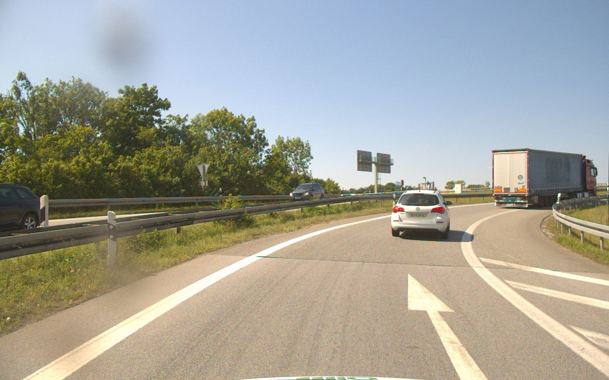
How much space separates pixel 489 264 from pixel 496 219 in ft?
51.3

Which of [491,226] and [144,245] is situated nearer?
[144,245]

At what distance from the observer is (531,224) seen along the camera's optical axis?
23.0 m

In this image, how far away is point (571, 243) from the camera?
15.0 m

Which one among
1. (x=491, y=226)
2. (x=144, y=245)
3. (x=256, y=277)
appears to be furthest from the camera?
(x=491, y=226)

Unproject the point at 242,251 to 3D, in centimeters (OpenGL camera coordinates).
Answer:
(-156, -144, -1201)

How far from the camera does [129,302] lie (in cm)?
655

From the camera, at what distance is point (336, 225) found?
1986 cm

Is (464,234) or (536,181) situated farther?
(536,181)

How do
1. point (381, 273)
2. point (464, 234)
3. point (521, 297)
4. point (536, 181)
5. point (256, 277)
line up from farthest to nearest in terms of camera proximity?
point (536, 181)
point (464, 234)
point (381, 273)
point (256, 277)
point (521, 297)

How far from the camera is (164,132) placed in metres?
44.2

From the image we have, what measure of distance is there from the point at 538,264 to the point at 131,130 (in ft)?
116

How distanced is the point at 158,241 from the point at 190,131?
135ft

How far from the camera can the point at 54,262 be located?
905 centimetres

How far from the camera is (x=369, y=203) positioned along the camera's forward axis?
118ft

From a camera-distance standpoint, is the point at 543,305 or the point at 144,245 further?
the point at 144,245

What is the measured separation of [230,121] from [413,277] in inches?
1745

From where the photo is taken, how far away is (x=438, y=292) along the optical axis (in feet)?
26.0

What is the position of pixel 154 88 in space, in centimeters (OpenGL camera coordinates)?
(-1350, 821, -4478)

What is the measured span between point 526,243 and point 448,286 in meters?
8.24

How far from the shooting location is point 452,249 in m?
13.3

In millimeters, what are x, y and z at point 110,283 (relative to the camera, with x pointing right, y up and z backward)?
(-2932, -1356, -7548)

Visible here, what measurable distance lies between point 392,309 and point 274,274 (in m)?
2.91
